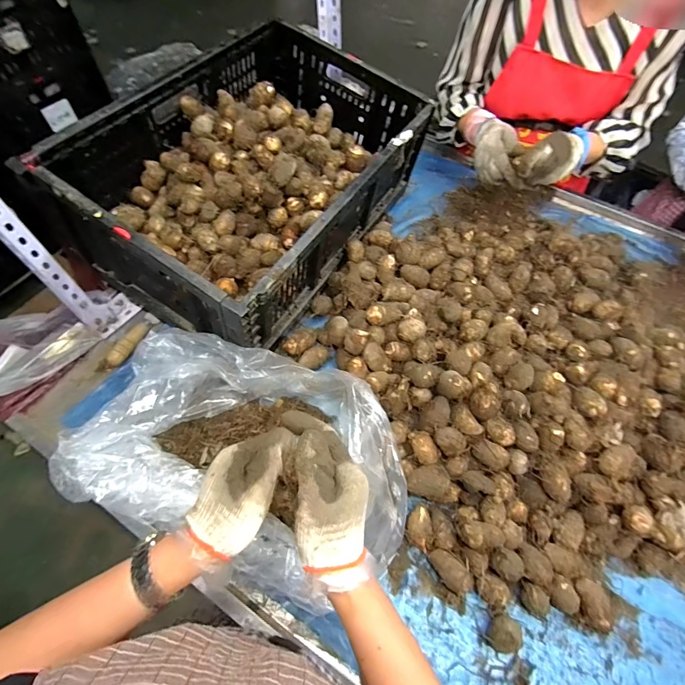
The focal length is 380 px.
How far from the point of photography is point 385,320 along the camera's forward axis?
653 millimetres

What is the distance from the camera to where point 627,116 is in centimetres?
76.9

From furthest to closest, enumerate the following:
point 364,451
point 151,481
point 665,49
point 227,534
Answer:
point 665,49, point 151,481, point 364,451, point 227,534

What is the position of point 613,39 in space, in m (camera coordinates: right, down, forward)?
(0.499, -0.557, 0.700)

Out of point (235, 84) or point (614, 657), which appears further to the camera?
point (235, 84)

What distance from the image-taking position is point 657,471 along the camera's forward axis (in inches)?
21.16

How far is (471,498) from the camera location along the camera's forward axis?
55.1cm

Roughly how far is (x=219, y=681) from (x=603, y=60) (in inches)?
41.70

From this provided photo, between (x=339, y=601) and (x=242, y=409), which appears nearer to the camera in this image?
(x=339, y=601)

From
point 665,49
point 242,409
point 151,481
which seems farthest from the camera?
point 665,49

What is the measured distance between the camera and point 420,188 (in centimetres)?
92.9

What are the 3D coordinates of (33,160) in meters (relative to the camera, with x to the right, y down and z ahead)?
(-0.439, -0.259, 0.541)

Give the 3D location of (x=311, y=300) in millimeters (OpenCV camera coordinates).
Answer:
(-60, -80, 729)

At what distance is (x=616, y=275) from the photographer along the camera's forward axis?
0.795 meters

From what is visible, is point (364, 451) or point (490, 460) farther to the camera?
point (490, 460)

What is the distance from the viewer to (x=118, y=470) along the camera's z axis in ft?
1.685

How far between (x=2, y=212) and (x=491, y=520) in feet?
2.511

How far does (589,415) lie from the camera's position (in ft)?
1.905

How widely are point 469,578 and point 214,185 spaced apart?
745 millimetres

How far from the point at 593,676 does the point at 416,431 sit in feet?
1.200

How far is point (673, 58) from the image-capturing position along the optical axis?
0.702 metres

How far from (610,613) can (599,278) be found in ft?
1.750

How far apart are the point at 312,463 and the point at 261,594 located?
318mm
